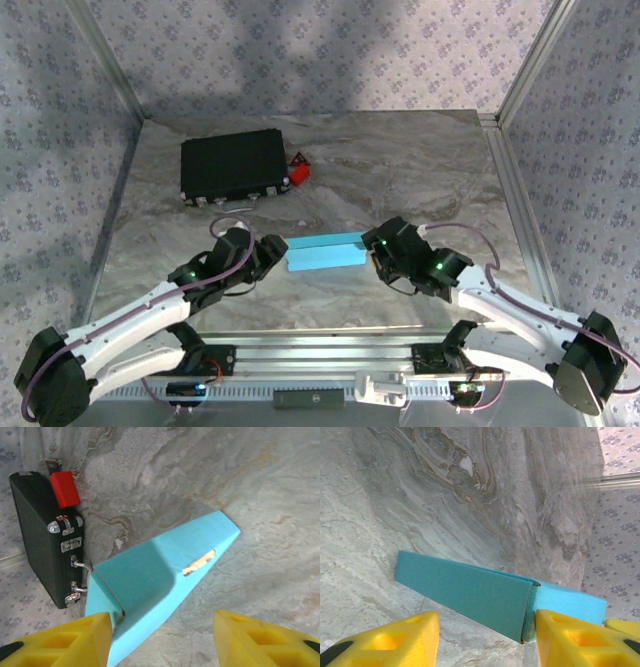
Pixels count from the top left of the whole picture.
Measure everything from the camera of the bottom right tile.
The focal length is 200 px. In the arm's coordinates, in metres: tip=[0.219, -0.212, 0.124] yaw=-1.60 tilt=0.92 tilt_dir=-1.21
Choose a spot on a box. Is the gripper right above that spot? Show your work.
Box: at (470, 592)
Where the gripper would land: (485, 621)
Error right in the picture ≈ 0.006 m (measured in the arm's xy plane; from this camera angle, the point appears left of the landing spot)
Error up in the picture ≈ 0.009 m
Picture right, in the arm's axes = (cos(yaw), sin(yaw)) = (cos(-1.60), sin(-1.60)) = (-0.029, -1.000)
Picture up, in the arm's axes = (-sin(yaw), cos(yaw)) = (1.000, -0.029)
Move = error right × picture right + error up × picture up = 0.006 × (-0.029, -1.000) + 0.009 × (1.000, -0.029) = (0.009, -0.006) m
Target = tip + move = (0.219, -0.212) + (0.009, -0.006) = (0.228, -0.218) m
Length of the move = √(0.009² + (-0.006)²) = 0.011 m
Lined up (within 0.02 m)? 0.011 < 0.02, so yes
